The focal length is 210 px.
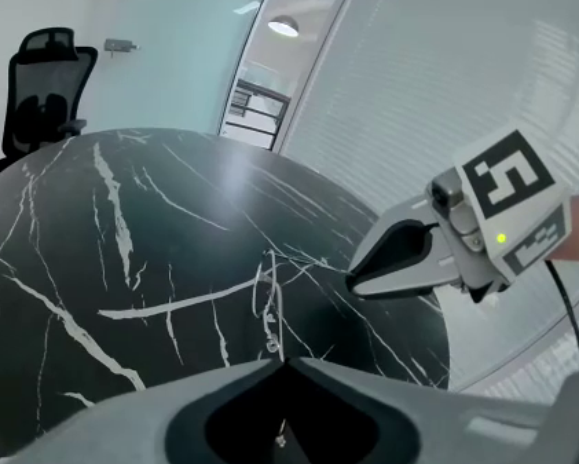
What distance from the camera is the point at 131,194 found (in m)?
0.24

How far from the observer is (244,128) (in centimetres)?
206.3

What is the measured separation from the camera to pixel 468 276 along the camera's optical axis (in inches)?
4.91

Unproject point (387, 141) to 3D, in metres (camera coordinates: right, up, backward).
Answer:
(0.306, 0.291, -0.607)

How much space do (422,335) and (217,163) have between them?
0.48 metres

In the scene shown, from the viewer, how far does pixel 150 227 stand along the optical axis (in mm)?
205

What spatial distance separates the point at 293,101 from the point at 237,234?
34.74 inches

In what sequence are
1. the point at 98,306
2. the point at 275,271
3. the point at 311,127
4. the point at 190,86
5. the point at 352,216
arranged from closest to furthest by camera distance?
the point at 98,306
the point at 275,271
the point at 352,216
the point at 311,127
the point at 190,86

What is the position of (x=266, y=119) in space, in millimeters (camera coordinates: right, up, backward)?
(-243, 1223, -2126)

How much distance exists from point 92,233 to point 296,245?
0.24m

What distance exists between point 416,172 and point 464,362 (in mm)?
533

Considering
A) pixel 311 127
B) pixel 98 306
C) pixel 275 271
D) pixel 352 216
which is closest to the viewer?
pixel 98 306

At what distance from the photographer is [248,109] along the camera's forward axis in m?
1.94

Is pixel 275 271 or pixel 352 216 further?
pixel 352 216

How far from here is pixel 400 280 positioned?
0.553 ft

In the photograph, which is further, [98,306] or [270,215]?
[270,215]

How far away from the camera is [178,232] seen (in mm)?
217

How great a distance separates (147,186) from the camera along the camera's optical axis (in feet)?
0.88

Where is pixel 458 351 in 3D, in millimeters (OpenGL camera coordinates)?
(450, -300, -404)

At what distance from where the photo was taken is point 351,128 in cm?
69.8

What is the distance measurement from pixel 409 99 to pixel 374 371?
2.328 ft

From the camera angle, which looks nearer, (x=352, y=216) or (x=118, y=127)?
(x=352, y=216)

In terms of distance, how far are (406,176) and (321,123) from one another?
1.349 feet
